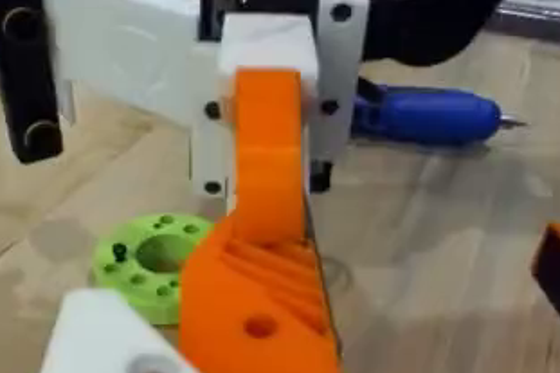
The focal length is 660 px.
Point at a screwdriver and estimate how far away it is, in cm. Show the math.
Pixel: (433, 118)
Edges: (436, 147), (442, 89)
Apparent size = √((442 - 436)² + (147 - 89)²) = 58 px
Physical size ≈ 4.9 cm
Depth = focal length × physical size / apparent size = 660 × 4.9 / 58 = 55.8 cm
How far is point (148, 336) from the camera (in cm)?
14.9
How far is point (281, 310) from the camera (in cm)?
14.9
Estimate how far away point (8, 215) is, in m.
0.467
